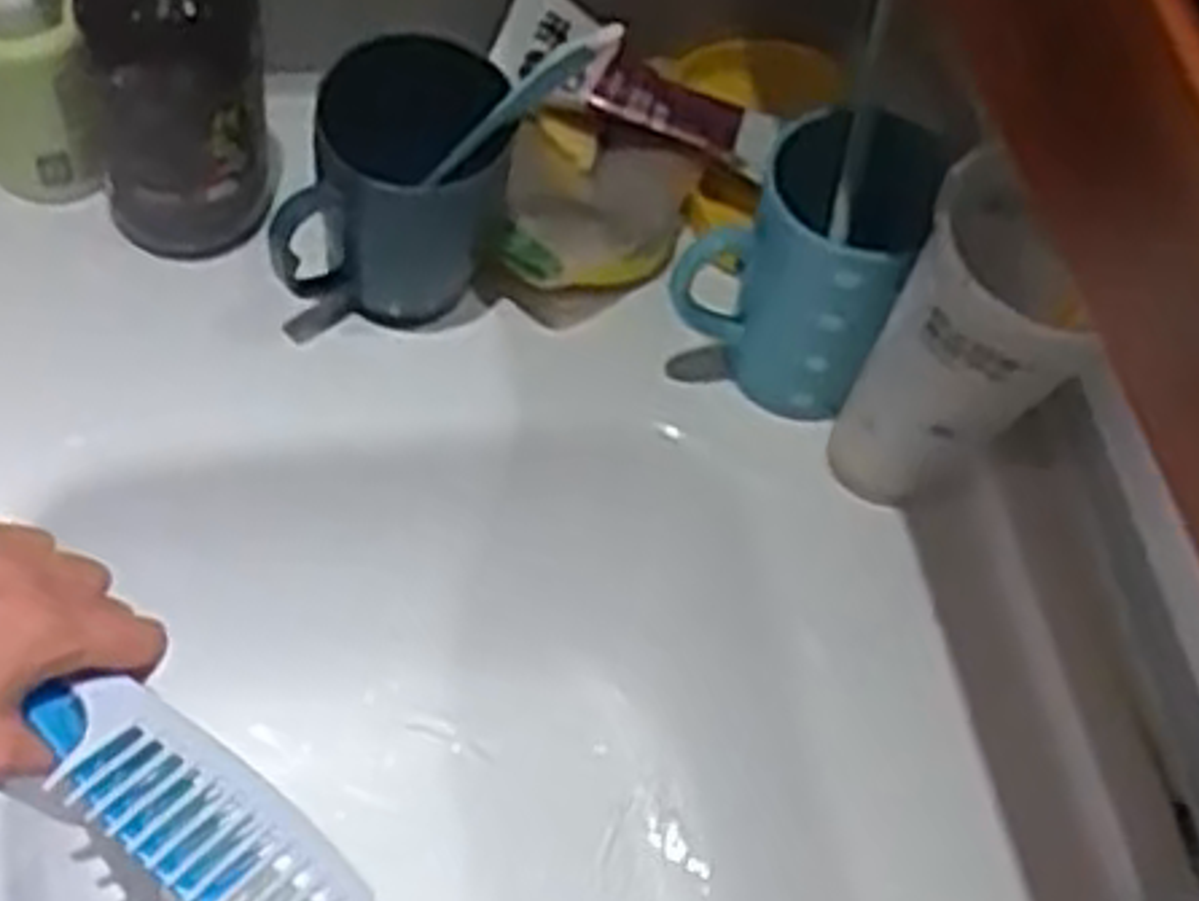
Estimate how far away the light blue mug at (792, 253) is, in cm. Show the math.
Edges: (888, 112), (741, 393)
Physical size ≈ 13.3 cm
Size in pixels = sqrt((888 - 741)^2 + (393 - 112)^2) = 317 px
Focal length ≈ 1580 px
Depth = focal length * physical size / size in pixels = 1580 * 13.3 / 317 = 66.3 cm
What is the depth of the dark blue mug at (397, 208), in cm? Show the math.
Edges: (412, 34), (302, 337)
Physical size ≈ 13.9 cm
Size in pixels = sqrt((412 - 302)^2 + (337 - 34)^2) = 322 px
Depth = focal length * physical size / size in pixels = 1580 * 13.9 / 322 = 68.2 cm
